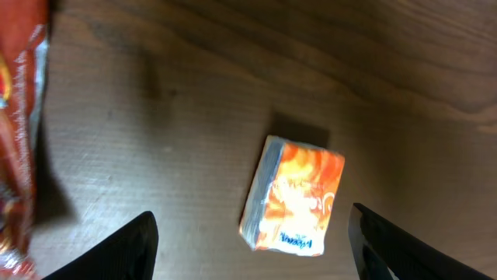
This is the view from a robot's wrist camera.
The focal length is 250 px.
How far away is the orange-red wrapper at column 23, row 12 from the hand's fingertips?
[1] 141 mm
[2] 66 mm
1
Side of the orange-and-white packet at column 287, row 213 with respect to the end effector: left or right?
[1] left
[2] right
2
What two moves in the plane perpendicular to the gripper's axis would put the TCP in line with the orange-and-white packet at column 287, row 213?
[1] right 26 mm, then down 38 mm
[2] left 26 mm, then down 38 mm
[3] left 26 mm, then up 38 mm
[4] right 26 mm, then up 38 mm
1
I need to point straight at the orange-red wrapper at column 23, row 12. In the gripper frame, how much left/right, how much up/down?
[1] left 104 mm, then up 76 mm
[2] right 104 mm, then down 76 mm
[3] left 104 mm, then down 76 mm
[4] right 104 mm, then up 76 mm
1
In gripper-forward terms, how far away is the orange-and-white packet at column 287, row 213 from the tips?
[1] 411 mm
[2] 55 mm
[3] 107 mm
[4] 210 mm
2
